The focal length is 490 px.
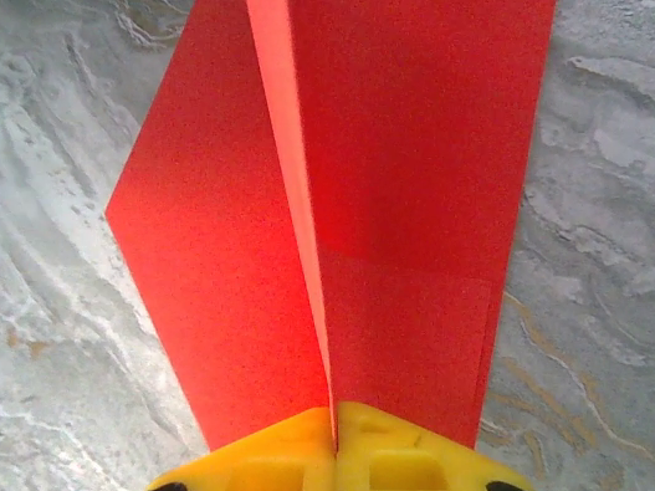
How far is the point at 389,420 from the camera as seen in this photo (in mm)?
82

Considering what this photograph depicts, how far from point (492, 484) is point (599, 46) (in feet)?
0.34

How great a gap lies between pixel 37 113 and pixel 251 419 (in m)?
0.10

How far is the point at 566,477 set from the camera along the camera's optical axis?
0.297 ft

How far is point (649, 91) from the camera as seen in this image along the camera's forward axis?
0.11m

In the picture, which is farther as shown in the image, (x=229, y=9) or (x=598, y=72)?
(x=229, y=9)

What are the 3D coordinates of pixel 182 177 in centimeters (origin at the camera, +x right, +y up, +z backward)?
(-3.6, 1.7, -12.1)

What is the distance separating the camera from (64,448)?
107mm

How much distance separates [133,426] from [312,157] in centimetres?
7.2

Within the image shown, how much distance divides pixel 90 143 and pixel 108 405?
6.9 centimetres

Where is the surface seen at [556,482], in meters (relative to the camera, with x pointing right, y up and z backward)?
(0.043, -0.045, -0.090)

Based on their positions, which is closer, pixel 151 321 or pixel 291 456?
pixel 291 456

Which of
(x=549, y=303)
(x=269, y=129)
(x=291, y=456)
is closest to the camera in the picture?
(x=291, y=456)

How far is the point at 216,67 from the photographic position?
0.13 m

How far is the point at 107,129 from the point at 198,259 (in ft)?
0.16

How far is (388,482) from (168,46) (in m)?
0.12

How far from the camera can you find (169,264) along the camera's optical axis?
11.5cm

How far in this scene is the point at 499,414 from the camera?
9.5cm

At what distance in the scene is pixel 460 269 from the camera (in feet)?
0.34

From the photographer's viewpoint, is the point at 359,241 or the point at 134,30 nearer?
the point at 359,241

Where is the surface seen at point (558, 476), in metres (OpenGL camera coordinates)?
(0.044, -0.044, -0.091)

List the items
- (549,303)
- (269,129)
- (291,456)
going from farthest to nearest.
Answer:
(269,129), (549,303), (291,456)

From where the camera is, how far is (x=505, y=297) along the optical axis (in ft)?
0.33
